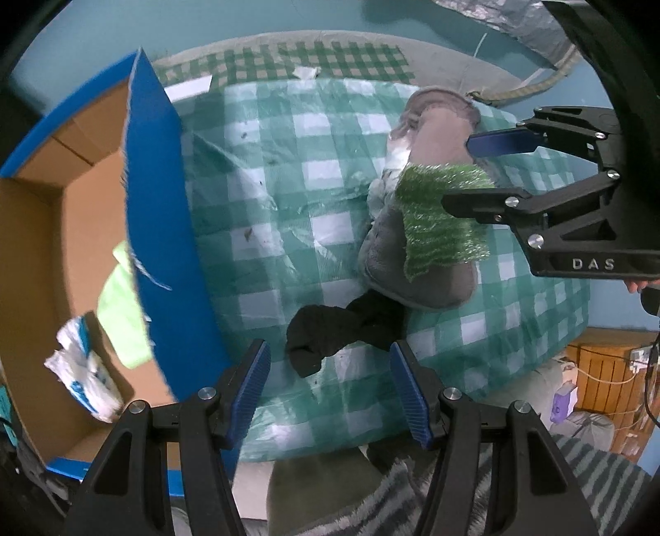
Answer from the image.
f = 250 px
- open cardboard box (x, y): (173,231)
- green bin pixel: not visible
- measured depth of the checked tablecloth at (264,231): 20.7 cm
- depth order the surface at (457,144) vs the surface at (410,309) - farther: the surface at (410,309)
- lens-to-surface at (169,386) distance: 8.5 cm
